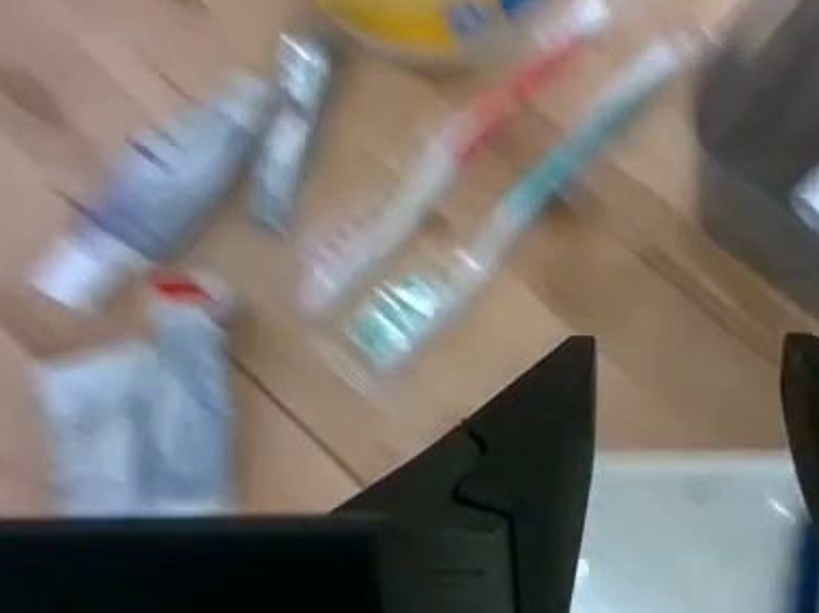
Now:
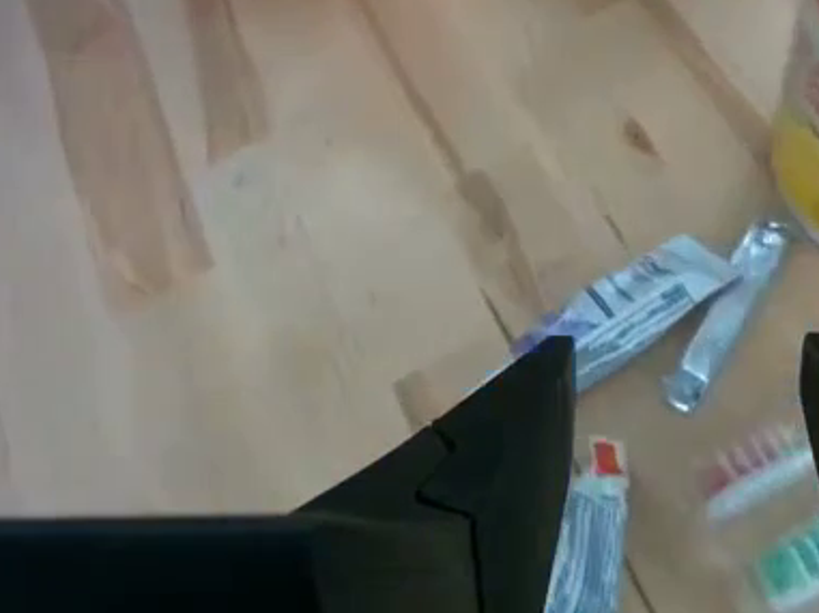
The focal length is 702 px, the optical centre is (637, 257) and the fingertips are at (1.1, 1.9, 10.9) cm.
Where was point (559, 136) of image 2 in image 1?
[93, 9]
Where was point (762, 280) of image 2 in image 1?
[315, 94]
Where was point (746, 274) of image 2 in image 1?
[296, 92]
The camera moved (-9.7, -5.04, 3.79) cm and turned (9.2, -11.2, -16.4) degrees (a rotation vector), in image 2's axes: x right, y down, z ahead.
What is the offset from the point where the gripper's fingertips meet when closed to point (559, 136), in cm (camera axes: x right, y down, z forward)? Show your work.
Same point in image 1: (93, 9)
Lens distortion: small
Corrected for the turn = (93, 9) rotated by (-9.2, 11.2, 16.4) degrees = (365, 46)
Disparity in x = 365 - 559 = -194 px
Pixels from centre = 365 - 637 = -272 px
Depth = (focal length * move right - pixels from centre * move ahead) / disparity = (702 * (-9.7) - (-272) * 3.79) / (-194) = (-6809.4 - (-1030.88)) / (-194) = -5778.52 / (-194) = 29.8 cm
Right of the camera = (x - centre x) * depth / focal length = (559 - 637) * 29.8 / 702 = -3.3 cm
Down from the camera = (y - centre y) * depth / focal length = (136 - 257) * 29.8 / 702 = -5.1 cm
Offset = (right, down, depth) - fingertips = (-3.3, -5.1, 29.8) - (1.1, 1.9, 10.9) = (-4.4, -7.0, 18.9) cm
Between the fingers? no
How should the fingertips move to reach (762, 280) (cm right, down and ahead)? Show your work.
Same point in image 1: (315, 94)
Lens distortion: small
Corrected for the turn = (315, 94) rotated by (-9.2, 11.2, 16.4) degrees = (512, 157)
Disparity in x = 512 - 762 = -250 px
Pixels from centre = 512 - 637 = -125 px
Depth = (focal length * move right - pixels from centre * move ahead) / disparity = (702 * (-9.7) - (-125) * 3.79) / (-250) = (-6809.4 - (-473.75)) / (-250) = -6335.65 / (-250) = 25.3 cm
Right of the camera = (x - centre x) * depth / focal length = (762 - 637) * 25.3 / 702 = 4.5 cm
Down from the camera = (y - centre y) * depth / focal length = (280 - 257) * 25.3 / 702 = 0.8 cm
Offset = (right, down, depth) - fingertips = (4.5, 0.8, 25.3) - (1.1, 1.9, 10.9) = (3.4, -1.1, 14.4) cm
Between the fingers? no
